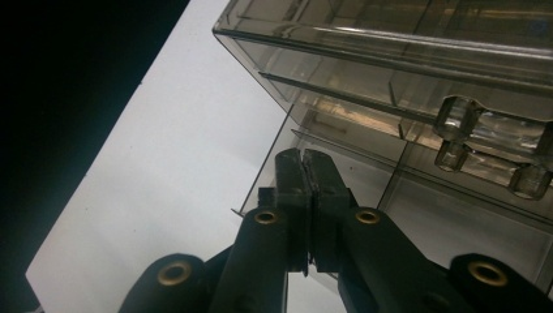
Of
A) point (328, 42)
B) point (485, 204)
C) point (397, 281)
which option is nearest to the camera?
point (397, 281)

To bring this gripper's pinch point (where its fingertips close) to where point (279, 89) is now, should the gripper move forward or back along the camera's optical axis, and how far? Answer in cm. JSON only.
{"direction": "forward", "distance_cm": 4.7}

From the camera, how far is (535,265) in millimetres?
128

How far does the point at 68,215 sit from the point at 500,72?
1.258ft

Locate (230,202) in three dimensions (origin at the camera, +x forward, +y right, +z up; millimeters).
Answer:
(220, -35, -36)

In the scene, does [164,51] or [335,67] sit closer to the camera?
[335,67]

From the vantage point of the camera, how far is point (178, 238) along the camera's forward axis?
9.12 inches

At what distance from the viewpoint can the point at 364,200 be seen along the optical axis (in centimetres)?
17.2

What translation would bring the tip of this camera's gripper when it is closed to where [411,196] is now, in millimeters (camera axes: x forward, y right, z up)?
(48, 68, -16)

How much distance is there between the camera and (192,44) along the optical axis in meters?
0.311

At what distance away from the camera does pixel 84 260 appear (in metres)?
0.276

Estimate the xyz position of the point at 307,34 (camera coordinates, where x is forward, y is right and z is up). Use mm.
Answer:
(101, 11, 44)

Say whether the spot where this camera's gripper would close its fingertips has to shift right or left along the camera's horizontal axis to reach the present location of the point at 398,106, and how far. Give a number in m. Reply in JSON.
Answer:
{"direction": "right", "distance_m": 0.038}

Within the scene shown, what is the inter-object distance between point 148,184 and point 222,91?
0.113 meters

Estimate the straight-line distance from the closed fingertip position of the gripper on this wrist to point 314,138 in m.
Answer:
0.093

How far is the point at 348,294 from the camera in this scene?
2.69 inches

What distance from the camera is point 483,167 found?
106 mm

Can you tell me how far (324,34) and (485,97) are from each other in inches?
2.07

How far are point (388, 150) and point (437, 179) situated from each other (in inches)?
1.26

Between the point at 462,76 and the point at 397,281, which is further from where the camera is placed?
the point at 462,76

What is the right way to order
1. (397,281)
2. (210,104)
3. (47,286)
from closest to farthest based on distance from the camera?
(397,281), (210,104), (47,286)

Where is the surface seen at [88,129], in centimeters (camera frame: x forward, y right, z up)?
(34.5, -23.0, 3.2)

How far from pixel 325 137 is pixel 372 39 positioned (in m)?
0.113

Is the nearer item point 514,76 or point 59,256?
point 514,76

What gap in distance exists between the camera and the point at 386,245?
0.061 metres

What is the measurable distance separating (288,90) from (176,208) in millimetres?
151

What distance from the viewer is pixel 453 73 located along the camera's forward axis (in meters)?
0.074
